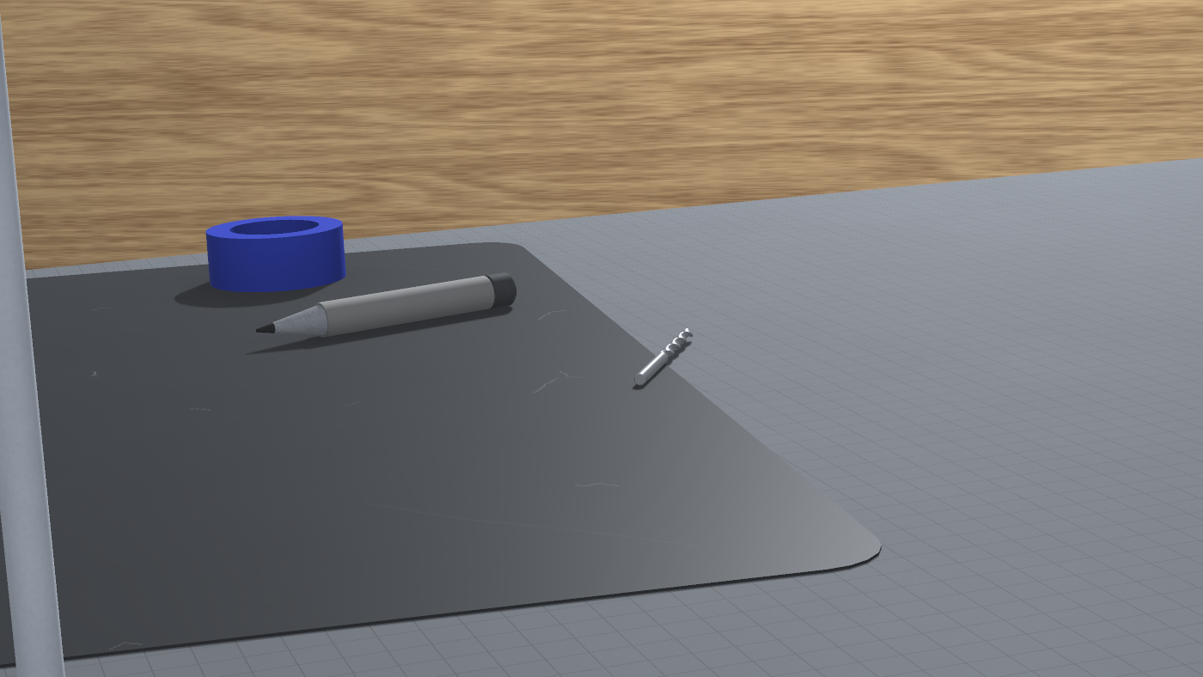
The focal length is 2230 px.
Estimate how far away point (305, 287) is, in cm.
78.4
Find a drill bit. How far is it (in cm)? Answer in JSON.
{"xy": [661, 358], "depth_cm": 64.0}
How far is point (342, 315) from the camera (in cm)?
69.9
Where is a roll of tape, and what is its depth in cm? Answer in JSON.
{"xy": [276, 253], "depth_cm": 77.8}
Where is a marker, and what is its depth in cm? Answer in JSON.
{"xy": [399, 307], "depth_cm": 71.0}
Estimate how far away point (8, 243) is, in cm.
30.7
